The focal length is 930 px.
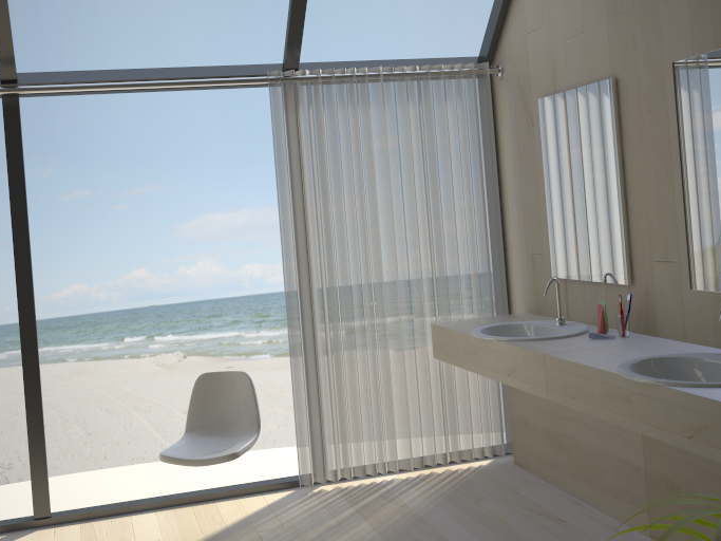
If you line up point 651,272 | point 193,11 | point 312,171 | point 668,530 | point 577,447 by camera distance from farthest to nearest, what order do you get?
point 193,11 → point 312,171 → point 577,447 → point 651,272 → point 668,530

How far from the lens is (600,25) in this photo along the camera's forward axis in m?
3.98

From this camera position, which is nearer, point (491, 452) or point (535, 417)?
point (535, 417)

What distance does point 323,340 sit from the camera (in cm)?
471

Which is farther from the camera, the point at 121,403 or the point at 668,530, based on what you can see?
the point at 121,403

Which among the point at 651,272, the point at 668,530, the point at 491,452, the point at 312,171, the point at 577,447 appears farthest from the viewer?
the point at 491,452

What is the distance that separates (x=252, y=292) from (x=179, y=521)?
10561mm

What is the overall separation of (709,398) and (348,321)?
2.30 m

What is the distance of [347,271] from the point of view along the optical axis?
15.5 ft

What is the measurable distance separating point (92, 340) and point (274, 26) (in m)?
5.70

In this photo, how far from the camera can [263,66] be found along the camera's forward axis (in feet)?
15.5

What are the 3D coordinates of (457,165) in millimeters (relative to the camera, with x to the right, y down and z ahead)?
(508, -551, 4888)

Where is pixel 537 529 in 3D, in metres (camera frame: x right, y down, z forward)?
(0.73, 1.07, 3.99)

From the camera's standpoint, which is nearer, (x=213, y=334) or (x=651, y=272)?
(x=651, y=272)

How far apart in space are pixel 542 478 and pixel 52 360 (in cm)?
1110

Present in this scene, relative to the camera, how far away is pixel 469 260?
4971 millimetres

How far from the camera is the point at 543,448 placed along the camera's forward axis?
4624mm

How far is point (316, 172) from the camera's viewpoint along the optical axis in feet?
15.4

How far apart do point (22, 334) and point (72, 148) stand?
1042 centimetres

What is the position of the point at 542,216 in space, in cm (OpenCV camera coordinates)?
(90, -27, 466)

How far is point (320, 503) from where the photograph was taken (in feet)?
14.9

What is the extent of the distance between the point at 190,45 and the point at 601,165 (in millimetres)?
11559

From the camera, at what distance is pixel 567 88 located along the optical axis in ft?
14.1
